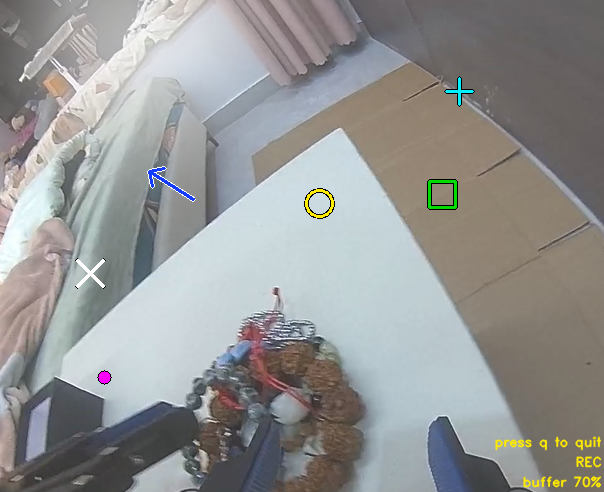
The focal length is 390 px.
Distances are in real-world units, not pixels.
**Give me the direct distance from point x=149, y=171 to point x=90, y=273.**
473 mm

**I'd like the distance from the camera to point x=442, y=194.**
829 mm

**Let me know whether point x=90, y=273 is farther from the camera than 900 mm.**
no

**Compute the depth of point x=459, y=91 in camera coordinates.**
1001 mm

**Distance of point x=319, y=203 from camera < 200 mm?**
no

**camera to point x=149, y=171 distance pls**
1011 mm

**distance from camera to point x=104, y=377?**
347 mm

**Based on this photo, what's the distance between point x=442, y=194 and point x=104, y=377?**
749 mm

